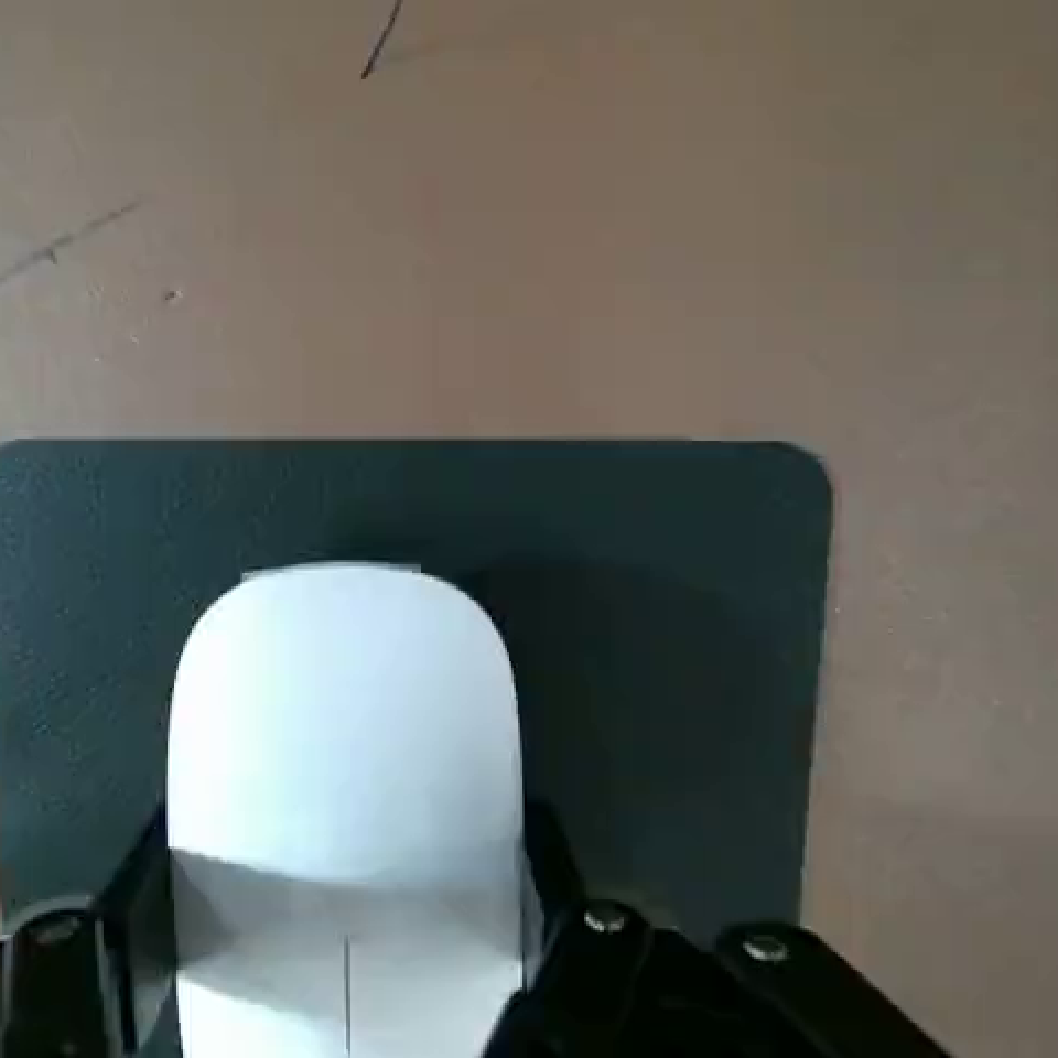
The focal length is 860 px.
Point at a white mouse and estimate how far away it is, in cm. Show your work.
Position in the image: (347, 732)
Edge pixels: (166, 811), (521, 811)
Size in the image = 521 - 166 = 355 px
Real size ≈ 5.7 cm
Distance = focal length · real size / size in the image = 860 · 5.7 / 355 = 13.8 cm
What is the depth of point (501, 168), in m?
0.151
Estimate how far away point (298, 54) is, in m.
0.149
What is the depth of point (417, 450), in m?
0.159
